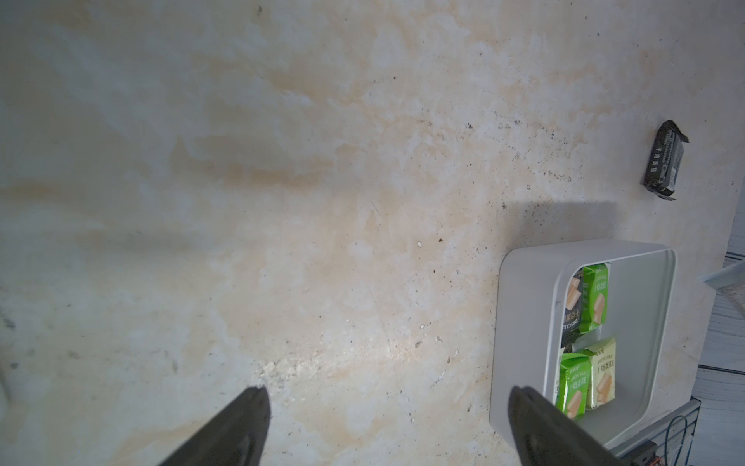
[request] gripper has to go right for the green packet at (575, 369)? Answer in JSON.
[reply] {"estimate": true}
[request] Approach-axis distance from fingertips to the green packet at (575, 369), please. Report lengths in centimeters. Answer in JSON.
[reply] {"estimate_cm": 11.1}
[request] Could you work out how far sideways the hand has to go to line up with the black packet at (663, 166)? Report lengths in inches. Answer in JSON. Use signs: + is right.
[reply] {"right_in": 13.4}
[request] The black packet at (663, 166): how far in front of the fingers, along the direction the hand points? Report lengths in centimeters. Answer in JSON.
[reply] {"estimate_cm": 24.8}
